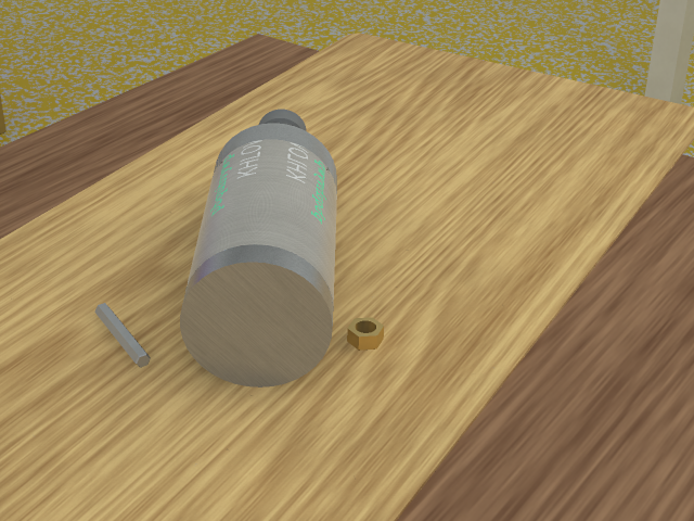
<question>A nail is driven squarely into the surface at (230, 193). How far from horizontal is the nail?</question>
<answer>around 60 deg</answer>
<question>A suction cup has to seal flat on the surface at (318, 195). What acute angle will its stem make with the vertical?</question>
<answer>around 48 deg</answer>
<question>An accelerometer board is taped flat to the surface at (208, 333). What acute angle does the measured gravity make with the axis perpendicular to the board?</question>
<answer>around 90 deg</answer>
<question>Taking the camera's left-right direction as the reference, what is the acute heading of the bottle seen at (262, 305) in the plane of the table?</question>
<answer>around 90 deg</answer>
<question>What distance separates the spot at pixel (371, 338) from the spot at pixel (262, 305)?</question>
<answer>around 7 cm</answer>
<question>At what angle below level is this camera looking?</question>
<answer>around 32 deg</answer>
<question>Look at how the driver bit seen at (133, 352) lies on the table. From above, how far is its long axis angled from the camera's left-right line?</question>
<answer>around 57 deg</answer>
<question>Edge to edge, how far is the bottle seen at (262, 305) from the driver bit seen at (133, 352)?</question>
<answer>around 3 cm</answer>
